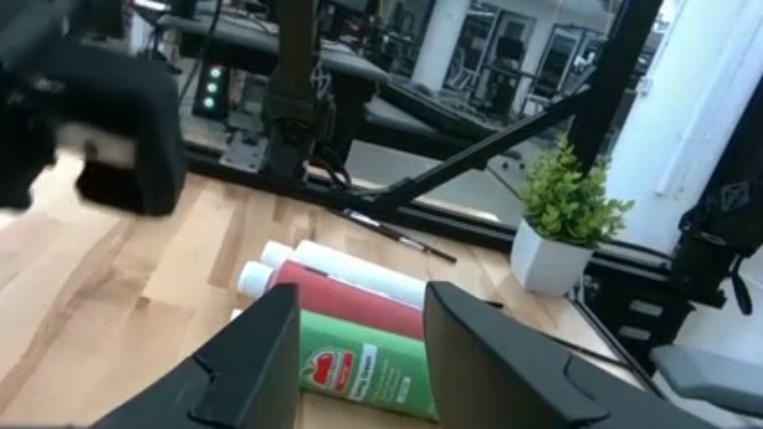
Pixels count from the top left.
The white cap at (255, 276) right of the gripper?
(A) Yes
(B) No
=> B
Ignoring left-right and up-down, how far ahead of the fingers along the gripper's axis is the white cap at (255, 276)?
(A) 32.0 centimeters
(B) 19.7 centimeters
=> A
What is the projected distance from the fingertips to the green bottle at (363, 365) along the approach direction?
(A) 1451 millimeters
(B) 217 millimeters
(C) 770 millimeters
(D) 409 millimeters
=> B
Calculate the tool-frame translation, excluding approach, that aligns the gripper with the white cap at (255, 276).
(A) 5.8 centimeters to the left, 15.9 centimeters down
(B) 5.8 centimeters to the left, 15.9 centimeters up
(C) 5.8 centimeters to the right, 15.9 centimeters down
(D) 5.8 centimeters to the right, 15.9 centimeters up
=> A
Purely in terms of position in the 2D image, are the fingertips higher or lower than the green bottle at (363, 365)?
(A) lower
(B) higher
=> B
